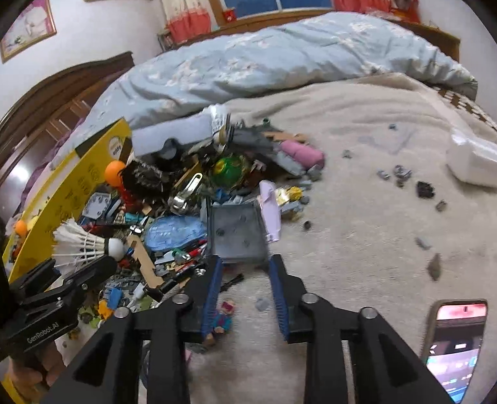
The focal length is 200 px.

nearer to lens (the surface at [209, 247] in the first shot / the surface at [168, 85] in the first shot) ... The surface at [209, 247] in the first shot.
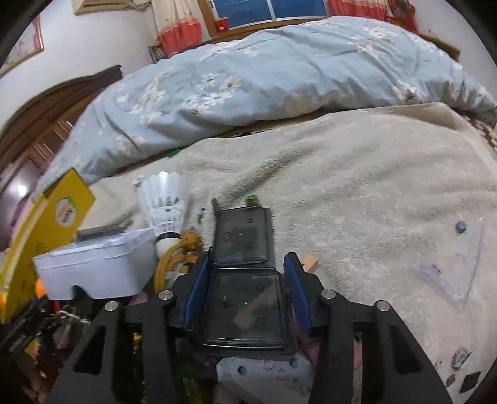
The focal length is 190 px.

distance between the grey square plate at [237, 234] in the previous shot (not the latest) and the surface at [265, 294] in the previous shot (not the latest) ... 0.052m.
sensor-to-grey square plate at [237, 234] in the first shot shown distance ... 0.161m.
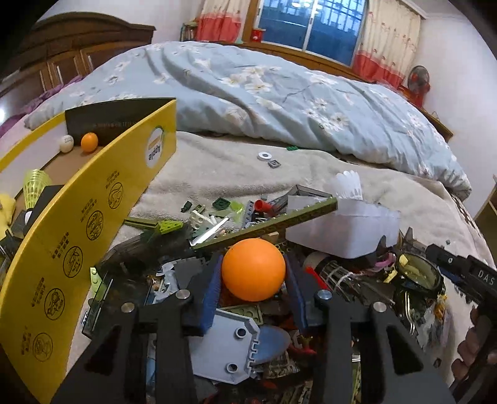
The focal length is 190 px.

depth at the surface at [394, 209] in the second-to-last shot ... 0.130m.
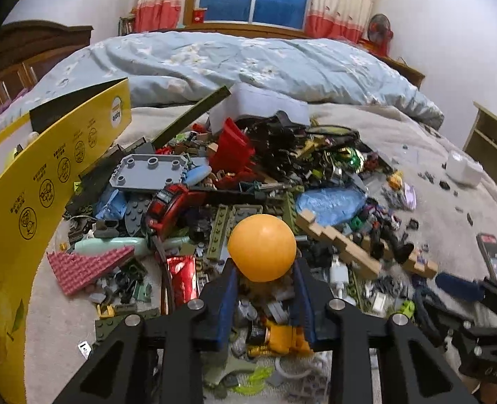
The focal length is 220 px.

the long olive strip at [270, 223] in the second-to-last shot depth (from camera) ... 0.125m.
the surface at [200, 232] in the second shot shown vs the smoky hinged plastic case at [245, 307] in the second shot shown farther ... The surface at [200, 232] in the second shot shown.
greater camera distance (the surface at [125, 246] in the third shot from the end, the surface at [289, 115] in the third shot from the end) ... The surface at [289, 115] in the third shot from the end.
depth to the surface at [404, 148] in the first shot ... 0.197m.
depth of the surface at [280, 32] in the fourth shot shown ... 1.724m.
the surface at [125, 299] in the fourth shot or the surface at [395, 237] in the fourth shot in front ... The surface at [125, 299] in the fourth shot.
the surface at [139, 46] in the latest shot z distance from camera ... 0.519m.
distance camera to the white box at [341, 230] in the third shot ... 0.117m.
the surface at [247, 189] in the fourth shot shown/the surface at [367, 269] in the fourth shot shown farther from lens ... The surface at [247, 189] in the fourth shot shown.
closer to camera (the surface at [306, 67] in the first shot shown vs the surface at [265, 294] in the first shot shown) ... The surface at [265, 294] in the first shot shown.
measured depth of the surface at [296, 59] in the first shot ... 0.396m.
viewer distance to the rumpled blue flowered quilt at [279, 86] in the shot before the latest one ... 0.403m.
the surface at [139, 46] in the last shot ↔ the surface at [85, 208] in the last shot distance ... 0.691m.
